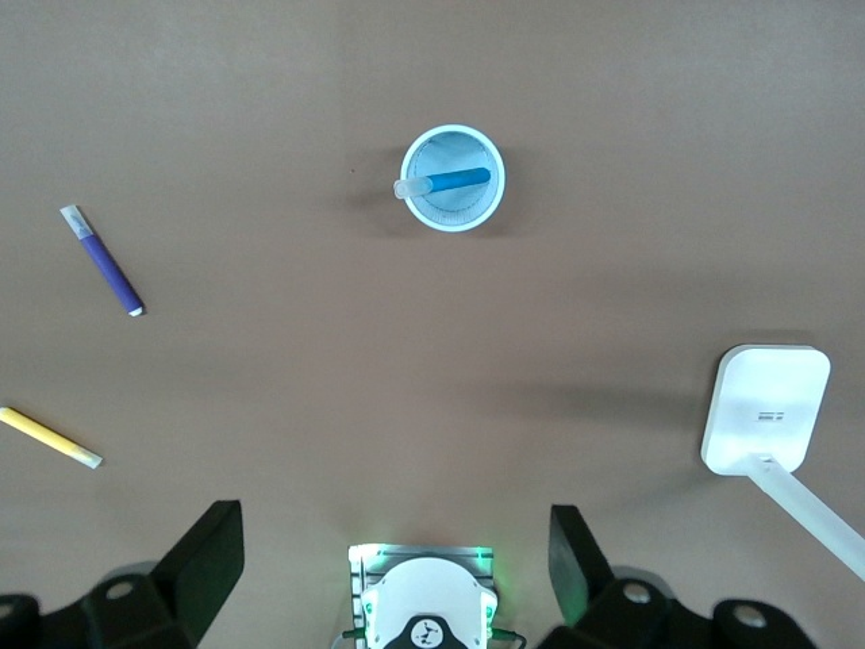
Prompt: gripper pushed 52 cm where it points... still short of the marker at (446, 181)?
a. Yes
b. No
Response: b

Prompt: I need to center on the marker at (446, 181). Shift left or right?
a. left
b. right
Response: b

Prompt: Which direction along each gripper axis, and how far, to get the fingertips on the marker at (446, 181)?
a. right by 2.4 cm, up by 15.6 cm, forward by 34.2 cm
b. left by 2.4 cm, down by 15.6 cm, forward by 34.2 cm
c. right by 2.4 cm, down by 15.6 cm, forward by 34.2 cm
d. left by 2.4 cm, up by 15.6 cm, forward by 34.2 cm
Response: a

